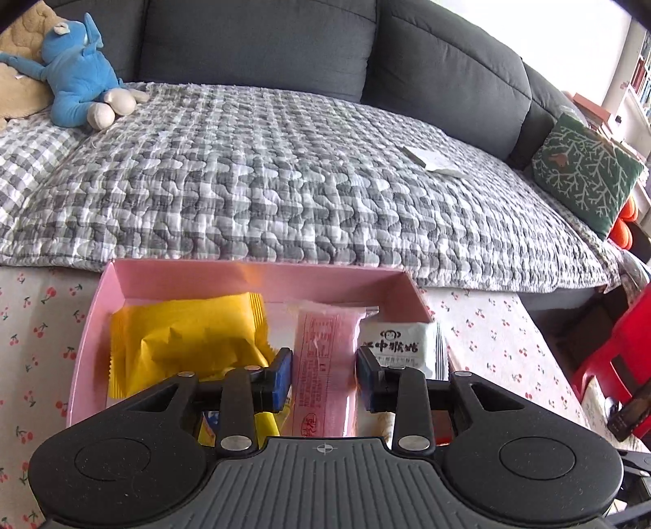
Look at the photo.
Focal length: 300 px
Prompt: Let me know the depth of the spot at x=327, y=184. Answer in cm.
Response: 30.3 centimeters.

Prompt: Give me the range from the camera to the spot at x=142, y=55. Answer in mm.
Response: 447 millimeters.

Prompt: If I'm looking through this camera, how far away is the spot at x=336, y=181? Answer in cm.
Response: 30.8 centimeters.

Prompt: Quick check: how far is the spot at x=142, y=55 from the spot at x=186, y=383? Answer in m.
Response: 0.750 meters.

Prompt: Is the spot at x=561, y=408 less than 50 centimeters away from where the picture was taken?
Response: Yes.

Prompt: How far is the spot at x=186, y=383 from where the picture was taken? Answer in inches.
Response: 3.4 inches.

